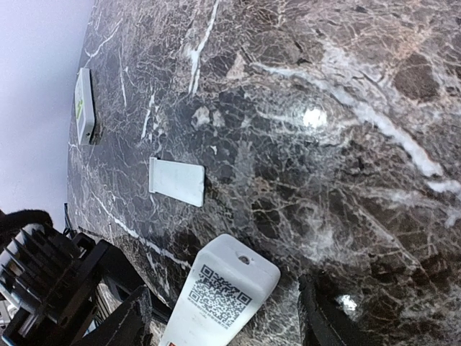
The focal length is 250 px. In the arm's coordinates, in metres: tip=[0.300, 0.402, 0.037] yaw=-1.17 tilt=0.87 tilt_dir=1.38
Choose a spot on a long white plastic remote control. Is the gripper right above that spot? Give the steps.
Long white plastic remote control: pixel (231, 280)
Where the gripper would land: (229, 296)
Error right in the image ≈ 0.002 m
Error up in the image ≈ 0.009 m
Image right, in the arm's axes = (cos(yaw), sin(yaw)) = (cos(-1.17), sin(-1.17)) = (0.390, -0.921)
Image up, in the arm's axes = (-sin(yaw), cos(yaw)) = (0.921, 0.390)
Move = error right * image right + error up * image up = 0.002 * (0.390, -0.921) + 0.009 * (0.921, 0.390) = (0.009, 0.002) m
Target = tip + move = (0.300, 0.402) + (0.009, 0.002) = (0.309, 0.404) m
Length of the move = sqrt(0.009^2 + 0.002^2) = 0.009 m
Lined up (within 0.02 m)? 0.009 < 0.02, so yes
